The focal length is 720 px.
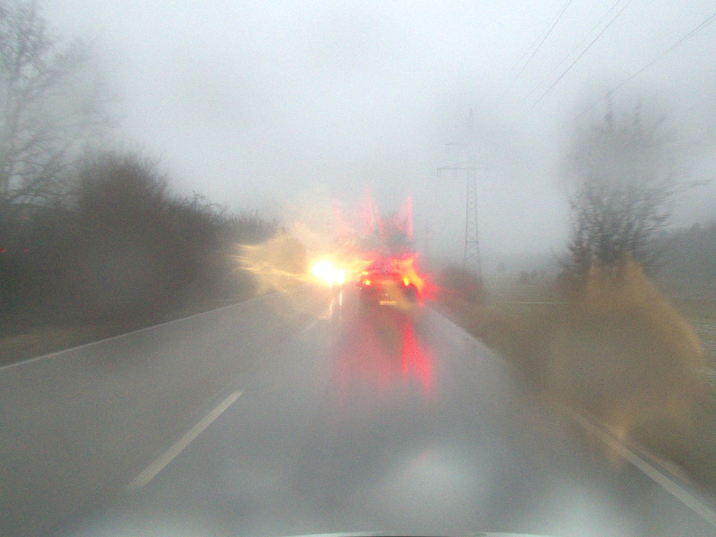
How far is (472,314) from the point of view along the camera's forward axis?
854 inches

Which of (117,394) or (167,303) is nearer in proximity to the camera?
(117,394)

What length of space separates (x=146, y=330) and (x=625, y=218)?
13273 millimetres

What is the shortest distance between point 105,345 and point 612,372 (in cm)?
996

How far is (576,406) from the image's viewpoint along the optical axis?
26.9 feet

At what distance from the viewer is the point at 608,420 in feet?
24.1

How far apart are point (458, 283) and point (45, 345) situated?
36.3 metres

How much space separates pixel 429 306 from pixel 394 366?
1.93 meters

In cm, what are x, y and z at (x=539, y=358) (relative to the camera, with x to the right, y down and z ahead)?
(298, 141, 1178)

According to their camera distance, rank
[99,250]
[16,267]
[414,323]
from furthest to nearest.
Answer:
[99,250] > [16,267] > [414,323]

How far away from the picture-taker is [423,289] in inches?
814

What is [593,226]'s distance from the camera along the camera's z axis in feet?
68.2

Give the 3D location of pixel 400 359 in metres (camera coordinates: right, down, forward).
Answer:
(1.21, 2.48, 20.66)

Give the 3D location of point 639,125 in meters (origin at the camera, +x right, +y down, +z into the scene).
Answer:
(7.54, -3.66, 19.03)

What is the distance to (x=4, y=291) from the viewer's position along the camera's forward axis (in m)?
22.0

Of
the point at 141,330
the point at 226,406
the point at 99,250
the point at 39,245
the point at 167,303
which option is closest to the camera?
the point at 226,406

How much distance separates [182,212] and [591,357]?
1434 inches

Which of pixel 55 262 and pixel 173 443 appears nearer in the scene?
pixel 173 443

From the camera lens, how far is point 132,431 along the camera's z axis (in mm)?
6853

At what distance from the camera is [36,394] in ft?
27.8

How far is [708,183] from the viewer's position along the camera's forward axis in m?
18.8

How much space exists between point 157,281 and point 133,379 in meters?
29.4

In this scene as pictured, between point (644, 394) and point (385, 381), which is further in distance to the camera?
point (385, 381)
